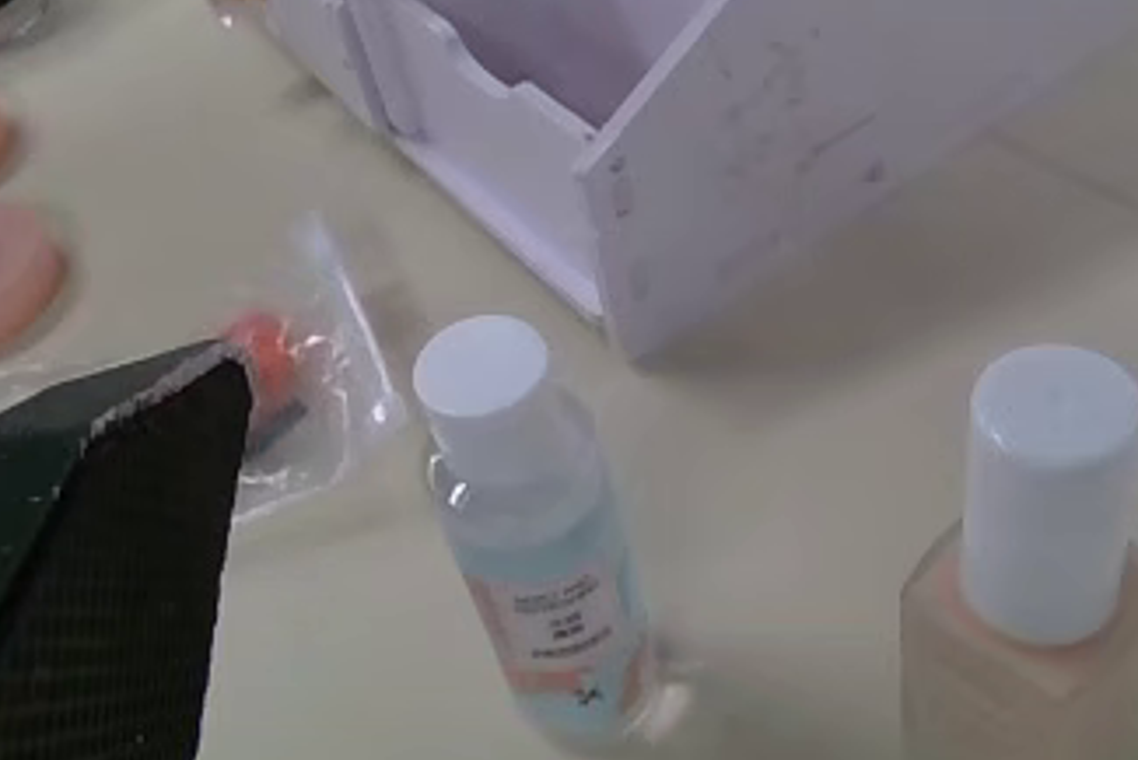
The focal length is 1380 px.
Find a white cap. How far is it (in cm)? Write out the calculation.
Position in the image: (1059, 415)
Edges: (969, 491), (1133, 502)
Span in the image = √((1133 − 969)² + (502 − 491)²) = 164 px
Physical span ≈ 2.2 cm
Depth = focal length × physical span ÷ span in the image = 1380 × 2.2 ÷ 164 = 18.5 cm
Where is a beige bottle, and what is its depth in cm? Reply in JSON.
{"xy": [1034, 614], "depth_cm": 20.4}
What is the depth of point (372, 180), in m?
0.43
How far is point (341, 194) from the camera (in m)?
0.43
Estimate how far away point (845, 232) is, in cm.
37.5
